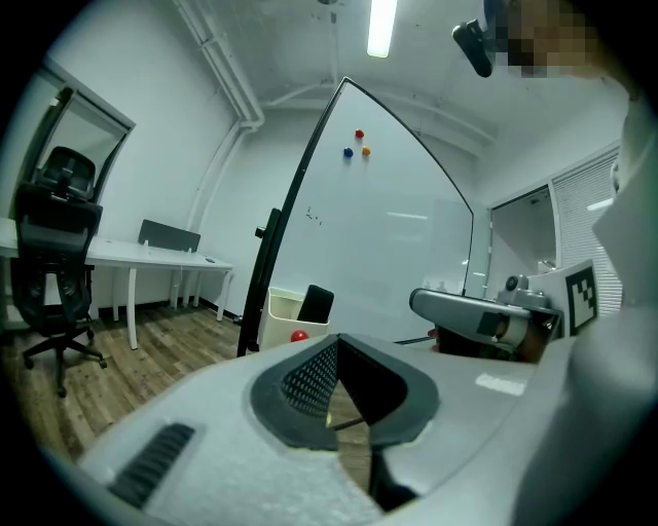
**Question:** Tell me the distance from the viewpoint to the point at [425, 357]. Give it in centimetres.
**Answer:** 6.3 cm, roughly.

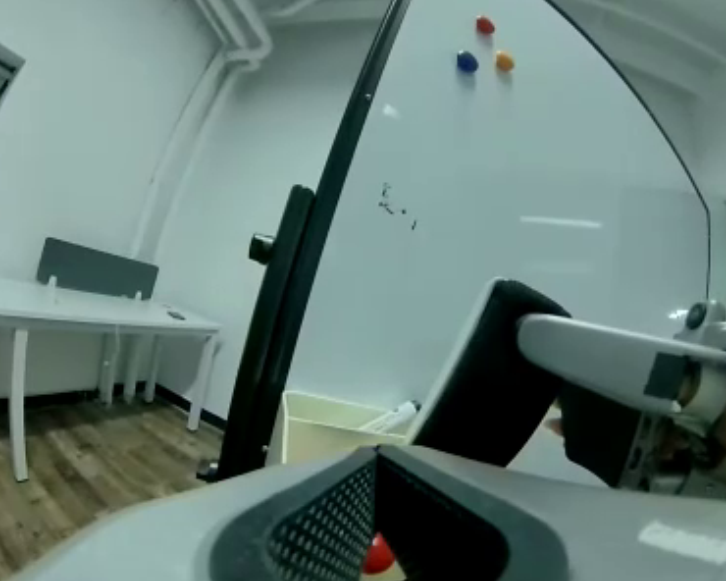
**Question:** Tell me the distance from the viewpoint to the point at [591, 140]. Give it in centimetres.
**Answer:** 38.0 cm, roughly.

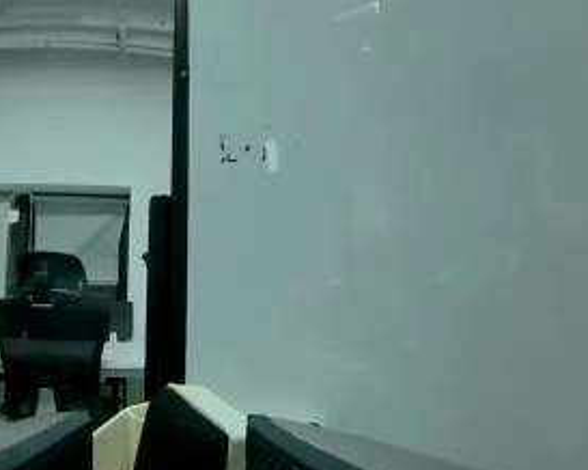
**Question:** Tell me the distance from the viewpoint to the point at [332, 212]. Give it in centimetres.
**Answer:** 18.9 cm, roughly.

